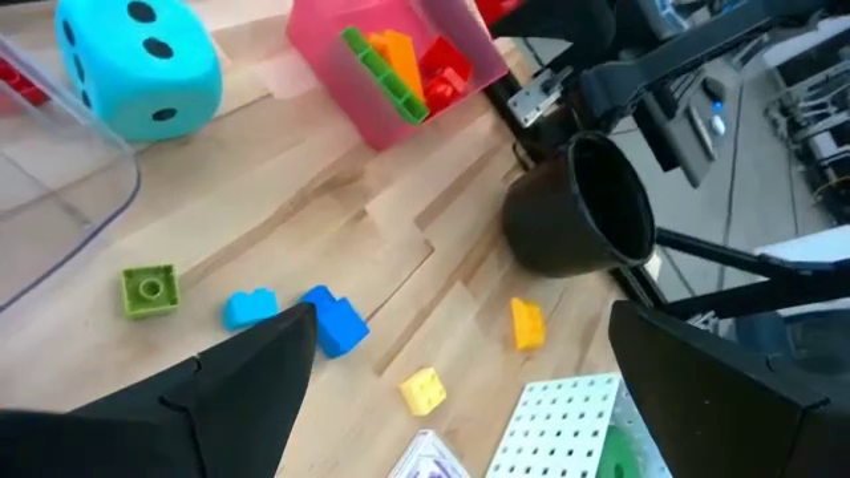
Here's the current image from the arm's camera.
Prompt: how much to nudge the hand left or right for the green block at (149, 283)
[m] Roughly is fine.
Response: Left by 0.20 m

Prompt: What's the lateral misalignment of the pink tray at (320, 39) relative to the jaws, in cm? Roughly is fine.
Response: Left by 12 cm

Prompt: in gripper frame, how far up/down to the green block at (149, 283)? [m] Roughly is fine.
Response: Down by 0.07 m

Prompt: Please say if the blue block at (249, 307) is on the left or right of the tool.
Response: Left

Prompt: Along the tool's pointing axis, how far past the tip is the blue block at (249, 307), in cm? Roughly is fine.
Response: 18 cm

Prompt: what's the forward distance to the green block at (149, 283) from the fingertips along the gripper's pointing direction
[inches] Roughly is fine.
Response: 7 in

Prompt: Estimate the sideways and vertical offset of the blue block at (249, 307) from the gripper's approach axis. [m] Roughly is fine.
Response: Left by 0.14 m, down by 0.10 m

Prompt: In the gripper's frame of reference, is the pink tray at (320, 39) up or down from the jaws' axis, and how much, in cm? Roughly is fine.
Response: Up by 10 cm

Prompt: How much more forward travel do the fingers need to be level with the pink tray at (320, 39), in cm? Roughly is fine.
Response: 38 cm

